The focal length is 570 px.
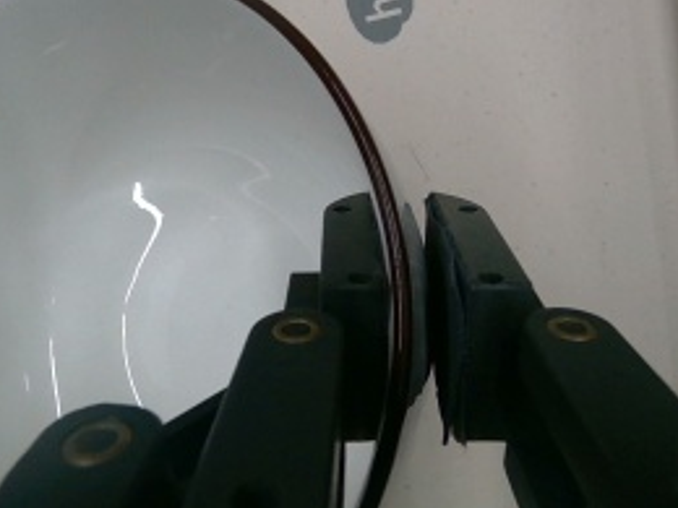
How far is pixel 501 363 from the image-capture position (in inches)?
3.17

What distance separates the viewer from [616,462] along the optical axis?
52mm

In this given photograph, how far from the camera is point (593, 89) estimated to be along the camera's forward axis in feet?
0.480

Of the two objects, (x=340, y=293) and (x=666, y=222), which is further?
(x=666, y=222)

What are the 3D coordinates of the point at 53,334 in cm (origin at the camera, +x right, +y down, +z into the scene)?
(-7.4, 2.1, 14.8)

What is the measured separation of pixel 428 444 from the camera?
5.63 inches

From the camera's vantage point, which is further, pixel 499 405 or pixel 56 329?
pixel 56 329

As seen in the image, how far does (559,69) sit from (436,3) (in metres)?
0.037

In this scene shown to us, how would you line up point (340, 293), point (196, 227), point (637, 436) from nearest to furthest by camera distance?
point (637, 436)
point (340, 293)
point (196, 227)

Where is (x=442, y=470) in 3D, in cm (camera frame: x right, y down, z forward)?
(2.7, 5.6, 14.3)

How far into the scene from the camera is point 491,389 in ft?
0.268

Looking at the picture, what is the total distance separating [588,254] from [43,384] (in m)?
0.144

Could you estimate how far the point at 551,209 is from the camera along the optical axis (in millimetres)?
144

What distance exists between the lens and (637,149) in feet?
0.472

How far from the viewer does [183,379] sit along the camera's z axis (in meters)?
0.141

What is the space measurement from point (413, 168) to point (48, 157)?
3.58 inches

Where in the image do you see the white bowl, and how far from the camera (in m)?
(69, 277), 0.149 m

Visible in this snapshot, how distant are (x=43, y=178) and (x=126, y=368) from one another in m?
0.052
